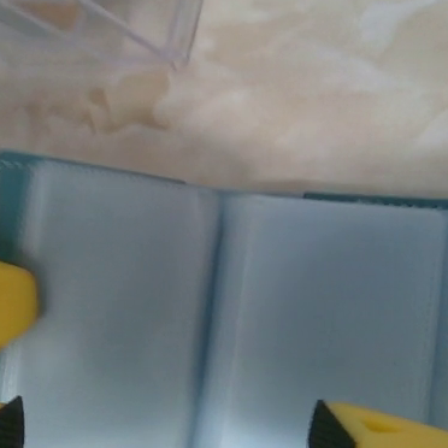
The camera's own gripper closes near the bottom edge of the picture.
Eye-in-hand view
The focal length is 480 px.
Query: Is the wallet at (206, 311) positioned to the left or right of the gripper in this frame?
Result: Right
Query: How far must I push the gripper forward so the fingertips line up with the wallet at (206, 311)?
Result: 0.056 m
